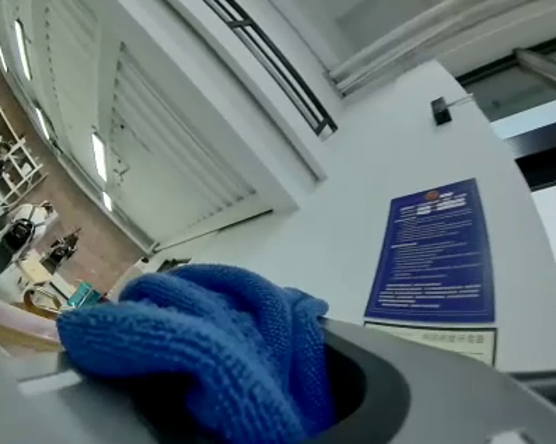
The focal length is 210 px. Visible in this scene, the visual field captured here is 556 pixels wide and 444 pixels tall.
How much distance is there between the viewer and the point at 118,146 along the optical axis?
8.250 ft

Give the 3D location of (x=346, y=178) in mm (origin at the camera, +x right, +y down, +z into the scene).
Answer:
(387, -244, 1147)

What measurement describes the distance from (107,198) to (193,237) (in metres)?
2.56

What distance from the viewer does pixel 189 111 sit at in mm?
1147

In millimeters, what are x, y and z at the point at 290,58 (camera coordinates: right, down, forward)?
(149, -2004, 2187)

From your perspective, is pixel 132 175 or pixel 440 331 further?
pixel 132 175

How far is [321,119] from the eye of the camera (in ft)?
6.67

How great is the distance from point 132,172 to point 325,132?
9.619 ft

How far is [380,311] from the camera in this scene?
1.556 feet

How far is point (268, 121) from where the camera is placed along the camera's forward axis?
4.081ft

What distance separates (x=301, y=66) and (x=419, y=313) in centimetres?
288.9

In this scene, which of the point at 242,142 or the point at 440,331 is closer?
the point at 440,331

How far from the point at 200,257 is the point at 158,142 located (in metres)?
1.29

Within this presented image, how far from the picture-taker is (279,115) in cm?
120.5

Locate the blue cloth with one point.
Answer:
(220,355)

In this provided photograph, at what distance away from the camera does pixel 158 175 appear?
254.8 centimetres

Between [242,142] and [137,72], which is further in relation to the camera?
[137,72]

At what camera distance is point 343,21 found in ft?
7.59
